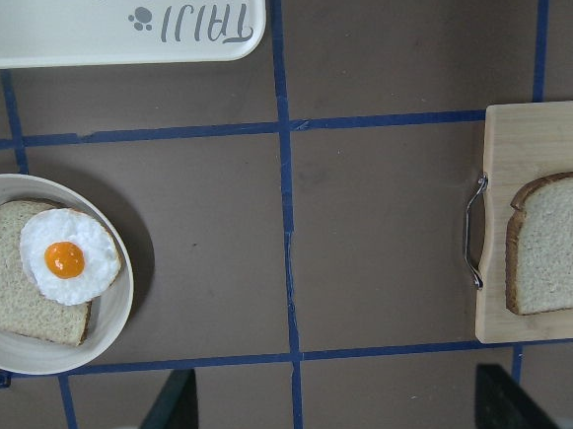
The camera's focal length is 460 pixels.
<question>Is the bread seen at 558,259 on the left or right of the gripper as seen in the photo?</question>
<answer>Right.</answer>
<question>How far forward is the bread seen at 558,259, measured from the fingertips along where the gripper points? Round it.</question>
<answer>Approximately 28 centimetres.</answer>
